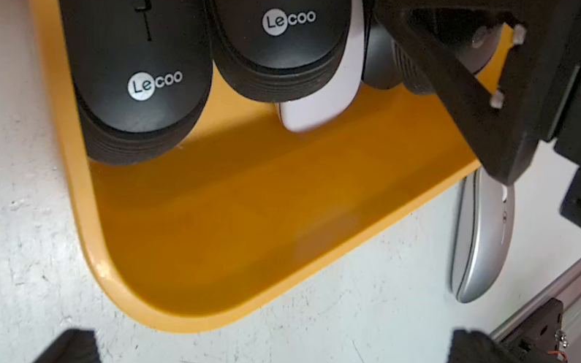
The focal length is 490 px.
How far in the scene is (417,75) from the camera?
0.218 metres

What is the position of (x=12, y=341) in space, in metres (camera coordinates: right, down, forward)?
(-0.107, 0.055, 0.197)

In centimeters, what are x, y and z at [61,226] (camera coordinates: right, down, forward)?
(-9.0, 1.5, 19.5)

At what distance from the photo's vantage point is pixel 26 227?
0.187m

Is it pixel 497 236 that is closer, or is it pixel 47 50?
pixel 47 50

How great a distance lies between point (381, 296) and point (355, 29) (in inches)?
7.56

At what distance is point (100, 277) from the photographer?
0.490 ft

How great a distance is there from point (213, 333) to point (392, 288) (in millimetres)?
144

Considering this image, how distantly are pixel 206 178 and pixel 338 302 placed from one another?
13.9 centimetres

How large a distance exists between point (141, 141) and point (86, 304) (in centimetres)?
8.3

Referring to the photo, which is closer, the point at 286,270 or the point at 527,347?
the point at 286,270

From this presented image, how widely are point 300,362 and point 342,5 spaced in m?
0.208

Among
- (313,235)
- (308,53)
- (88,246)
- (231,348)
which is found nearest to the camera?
(88,246)

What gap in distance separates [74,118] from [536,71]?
0.132 m

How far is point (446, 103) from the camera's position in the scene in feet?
0.597

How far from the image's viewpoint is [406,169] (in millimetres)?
253

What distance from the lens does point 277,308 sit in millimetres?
290

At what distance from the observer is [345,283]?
325 millimetres

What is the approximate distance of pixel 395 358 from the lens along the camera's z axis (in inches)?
15.14

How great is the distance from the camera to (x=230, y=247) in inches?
7.94

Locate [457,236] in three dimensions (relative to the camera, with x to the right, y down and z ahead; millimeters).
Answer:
(128, 36, 401)

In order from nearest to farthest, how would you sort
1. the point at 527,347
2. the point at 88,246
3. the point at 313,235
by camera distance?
the point at 88,246 → the point at 313,235 → the point at 527,347
